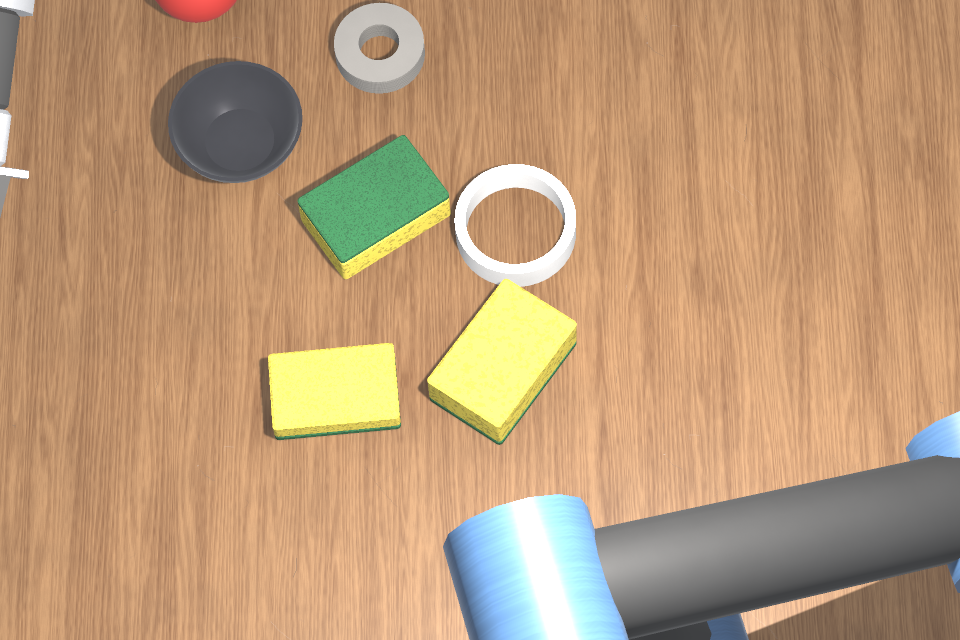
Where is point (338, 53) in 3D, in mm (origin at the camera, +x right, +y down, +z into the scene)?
(-111, -209, 2333)

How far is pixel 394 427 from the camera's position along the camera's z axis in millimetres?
2221

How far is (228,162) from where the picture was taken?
7.594ft

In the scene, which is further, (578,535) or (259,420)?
(259,420)

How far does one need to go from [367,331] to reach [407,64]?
221mm

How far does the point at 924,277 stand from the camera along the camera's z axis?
2.26 metres

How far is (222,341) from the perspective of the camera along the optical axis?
2.26 meters

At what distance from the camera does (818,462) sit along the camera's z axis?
2205 millimetres

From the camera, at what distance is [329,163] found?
2316 mm

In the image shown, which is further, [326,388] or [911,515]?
[326,388]

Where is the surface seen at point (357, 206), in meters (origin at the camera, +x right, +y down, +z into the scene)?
(-0.093, -0.086, 2.260)

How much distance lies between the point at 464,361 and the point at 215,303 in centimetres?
20.7

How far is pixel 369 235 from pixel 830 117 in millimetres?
375

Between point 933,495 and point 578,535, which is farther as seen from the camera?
point 933,495

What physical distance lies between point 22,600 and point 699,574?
57.9cm

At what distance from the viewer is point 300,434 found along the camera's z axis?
221.8 cm

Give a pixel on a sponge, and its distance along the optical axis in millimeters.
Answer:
[374, 206], 2260 millimeters

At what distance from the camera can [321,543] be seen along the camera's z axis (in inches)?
86.30
